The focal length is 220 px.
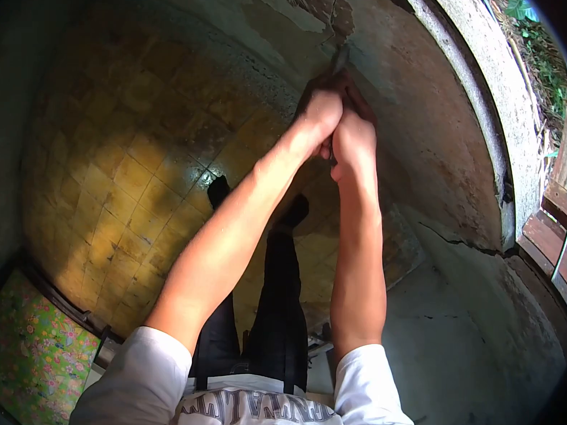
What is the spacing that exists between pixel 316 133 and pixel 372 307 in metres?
0.236

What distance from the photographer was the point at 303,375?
471 millimetres

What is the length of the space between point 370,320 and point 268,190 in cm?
22.5

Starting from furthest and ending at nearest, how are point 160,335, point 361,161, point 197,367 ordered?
point 197,367 → point 361,161 → point 160,335

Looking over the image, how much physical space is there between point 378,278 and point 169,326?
26.5cm

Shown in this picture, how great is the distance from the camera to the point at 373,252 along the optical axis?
0.258 meters

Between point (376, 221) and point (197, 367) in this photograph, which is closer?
point (376, 221)

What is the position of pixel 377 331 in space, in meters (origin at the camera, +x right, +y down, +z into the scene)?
(0.143, 0.172, 0.270)

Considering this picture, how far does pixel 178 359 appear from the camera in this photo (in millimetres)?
166

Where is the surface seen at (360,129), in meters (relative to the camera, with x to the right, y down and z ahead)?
(0.088, -0.093, 0.226)

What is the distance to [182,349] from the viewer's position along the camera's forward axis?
0.178 m

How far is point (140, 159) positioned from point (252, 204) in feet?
3.130

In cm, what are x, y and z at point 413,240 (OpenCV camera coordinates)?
(85.5, 17.6, 126.7)

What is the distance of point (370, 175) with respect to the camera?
237mm

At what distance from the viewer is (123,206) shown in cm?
98.1

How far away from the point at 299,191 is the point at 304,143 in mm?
877

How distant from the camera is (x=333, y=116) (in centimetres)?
23.1

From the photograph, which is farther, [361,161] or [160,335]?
[361,161]

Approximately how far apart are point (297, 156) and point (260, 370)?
1.533ft

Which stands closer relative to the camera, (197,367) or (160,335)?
(160,335)

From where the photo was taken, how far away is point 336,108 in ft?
0.752

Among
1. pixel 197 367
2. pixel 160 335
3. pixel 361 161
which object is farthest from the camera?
pixel 197 367

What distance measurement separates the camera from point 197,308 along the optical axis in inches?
8.71
